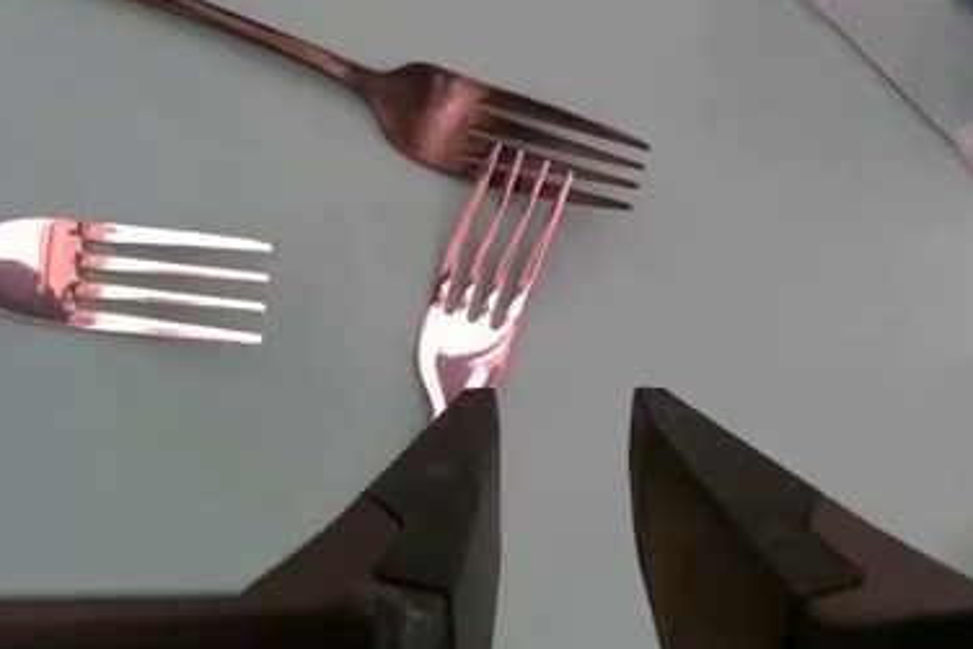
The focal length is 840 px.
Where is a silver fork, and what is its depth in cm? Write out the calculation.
Location: (469, 329)
Edges: (441, 269), (527, 300)
Span in the image = sqrt((527 - 441)^2 + (300 - 269)^2) = 91 px
Physical span ≈ 2.3 cm
Depth = focal length * physical span / span in the image = 840 * 2.3 / 91 = 21.2 cm
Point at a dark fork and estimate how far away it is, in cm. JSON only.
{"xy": [446, 115], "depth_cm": 21.1}
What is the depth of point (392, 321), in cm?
20.6
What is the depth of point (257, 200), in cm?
19.9
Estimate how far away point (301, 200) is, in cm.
20.2
